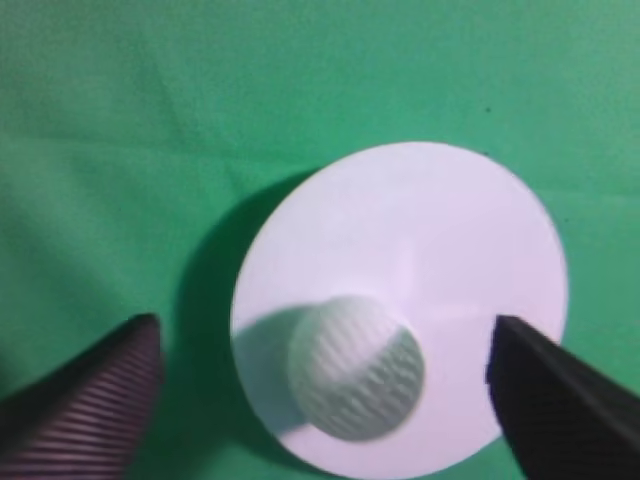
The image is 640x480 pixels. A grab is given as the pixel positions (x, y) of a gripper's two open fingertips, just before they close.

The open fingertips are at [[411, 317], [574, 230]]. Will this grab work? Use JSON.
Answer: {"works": false, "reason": "finger_hits_object"}

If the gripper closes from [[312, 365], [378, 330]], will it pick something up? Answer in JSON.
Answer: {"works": false, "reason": "too_narrow"}

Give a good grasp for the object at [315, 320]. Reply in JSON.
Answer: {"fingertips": [[259, 392], [429, 304]]}

